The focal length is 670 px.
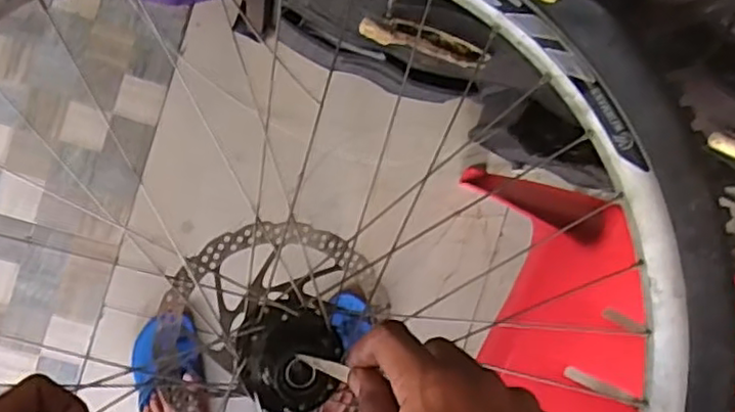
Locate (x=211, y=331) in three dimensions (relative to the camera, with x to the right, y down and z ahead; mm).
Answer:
(-112, 90, 483)

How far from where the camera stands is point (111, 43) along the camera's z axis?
1.033m

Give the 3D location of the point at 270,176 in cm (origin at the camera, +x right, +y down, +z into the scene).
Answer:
(-15.4, -4.7, 106.7)

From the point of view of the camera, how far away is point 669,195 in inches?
19.76

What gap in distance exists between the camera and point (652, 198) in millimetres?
503

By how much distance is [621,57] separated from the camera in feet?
1.573

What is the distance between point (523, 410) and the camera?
1.039ft

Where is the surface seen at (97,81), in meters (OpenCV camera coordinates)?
(-0.417, -0.193, 1.038)

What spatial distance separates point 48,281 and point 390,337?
34.62 inches

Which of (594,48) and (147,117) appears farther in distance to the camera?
(147,117)

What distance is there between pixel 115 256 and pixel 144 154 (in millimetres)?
166

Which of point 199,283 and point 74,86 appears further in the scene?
point 74,86

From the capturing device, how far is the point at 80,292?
105.5 cm

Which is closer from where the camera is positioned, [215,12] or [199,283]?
[199,283]

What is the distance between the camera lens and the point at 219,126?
1069 millimetres

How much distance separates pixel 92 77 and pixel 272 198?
332 mm

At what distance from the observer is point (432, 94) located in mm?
1046

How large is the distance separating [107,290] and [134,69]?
35.0 cm

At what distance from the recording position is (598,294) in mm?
747

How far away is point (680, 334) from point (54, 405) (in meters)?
0.429

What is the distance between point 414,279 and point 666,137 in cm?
70.1
